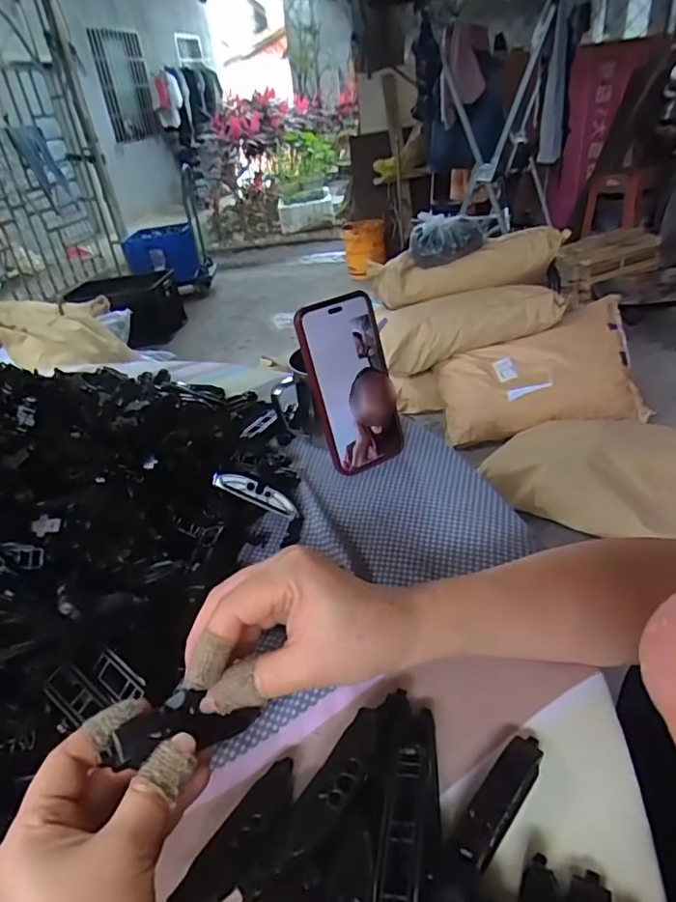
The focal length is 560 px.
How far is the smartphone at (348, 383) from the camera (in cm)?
51.3
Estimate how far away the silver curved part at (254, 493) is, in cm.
47.5
